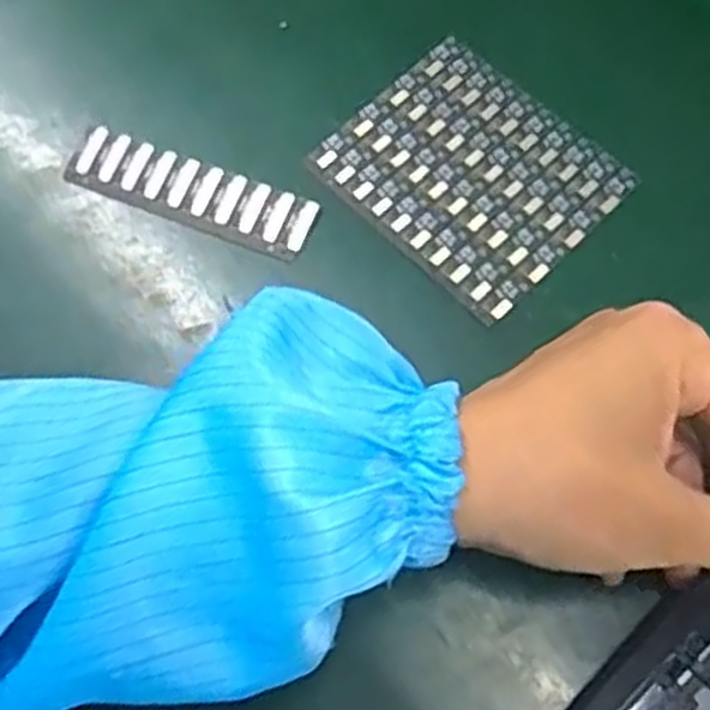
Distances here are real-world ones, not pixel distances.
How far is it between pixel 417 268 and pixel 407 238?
1.3cm

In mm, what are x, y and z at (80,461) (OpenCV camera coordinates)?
(-70, 27, 250)

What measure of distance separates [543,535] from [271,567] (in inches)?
2.73

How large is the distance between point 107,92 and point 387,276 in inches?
5.51

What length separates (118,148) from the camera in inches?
14.36

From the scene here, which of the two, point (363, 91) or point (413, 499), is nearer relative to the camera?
point (413, 499)

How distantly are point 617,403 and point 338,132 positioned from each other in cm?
17.2

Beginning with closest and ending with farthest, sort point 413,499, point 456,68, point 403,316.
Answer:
1. point 413,499
2. point 403,316
3. point 456,68

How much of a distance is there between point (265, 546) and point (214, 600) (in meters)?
0.025

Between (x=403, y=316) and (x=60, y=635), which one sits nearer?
(x=60, y=635)

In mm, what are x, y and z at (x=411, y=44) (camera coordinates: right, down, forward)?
(23, -126, 377)

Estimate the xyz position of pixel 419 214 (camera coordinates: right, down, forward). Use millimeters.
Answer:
(24, -53, 351)

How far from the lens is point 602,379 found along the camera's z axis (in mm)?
250

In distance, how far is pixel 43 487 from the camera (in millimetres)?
249

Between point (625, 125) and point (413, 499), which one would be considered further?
point (625, 125)

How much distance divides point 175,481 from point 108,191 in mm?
164

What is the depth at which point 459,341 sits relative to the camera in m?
0.331

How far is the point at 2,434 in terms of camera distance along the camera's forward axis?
10.07 inches

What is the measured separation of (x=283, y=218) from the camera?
1.156ft

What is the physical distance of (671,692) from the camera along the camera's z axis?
268 millimetres

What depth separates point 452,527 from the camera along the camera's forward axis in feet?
0.802

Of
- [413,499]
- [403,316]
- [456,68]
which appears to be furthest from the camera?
[456,68]

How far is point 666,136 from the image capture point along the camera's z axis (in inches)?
14.08
